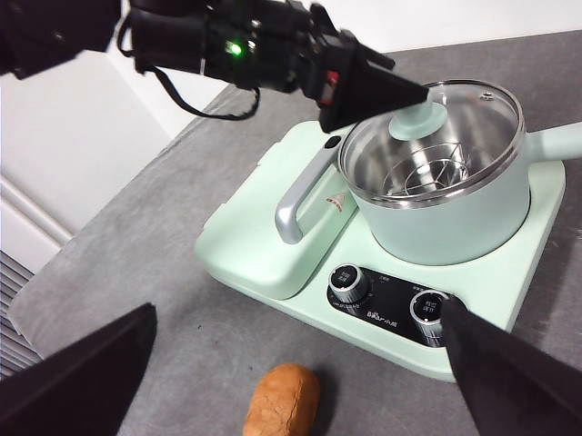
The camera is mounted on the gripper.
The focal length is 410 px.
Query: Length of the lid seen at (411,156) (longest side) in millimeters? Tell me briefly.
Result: Estimated 151 millimeters.
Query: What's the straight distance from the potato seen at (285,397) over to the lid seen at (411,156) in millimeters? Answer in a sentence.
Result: I get 244 millimeters.
